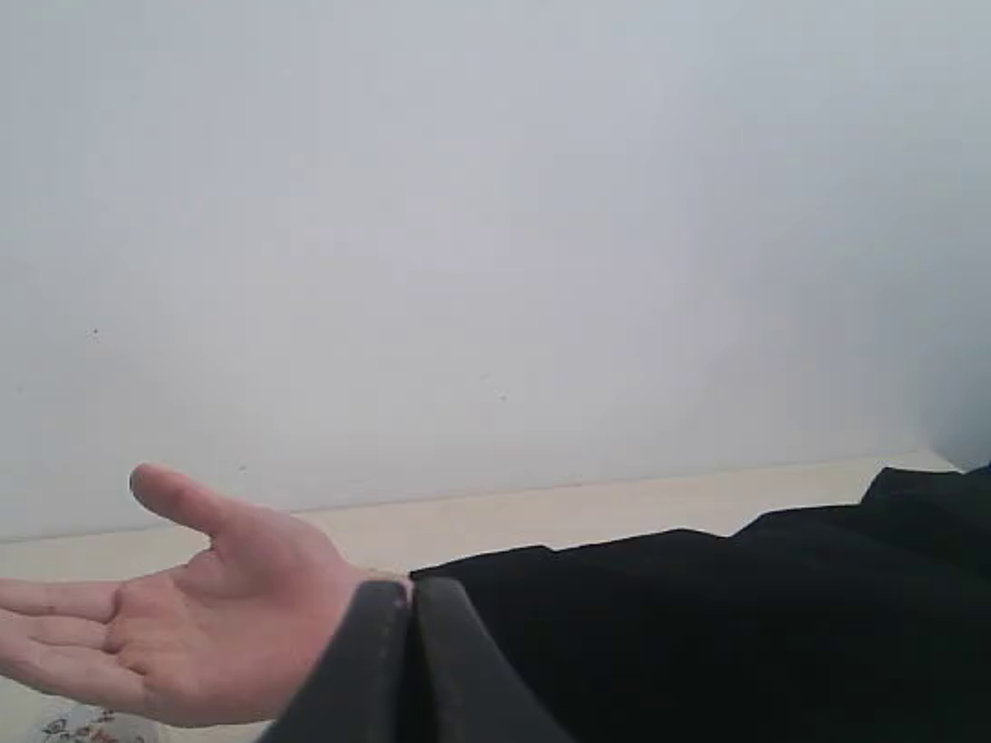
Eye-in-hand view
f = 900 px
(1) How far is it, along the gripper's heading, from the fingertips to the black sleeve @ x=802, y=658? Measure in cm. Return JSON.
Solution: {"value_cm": 12.8}
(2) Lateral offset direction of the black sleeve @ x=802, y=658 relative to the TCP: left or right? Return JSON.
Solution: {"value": "right"}
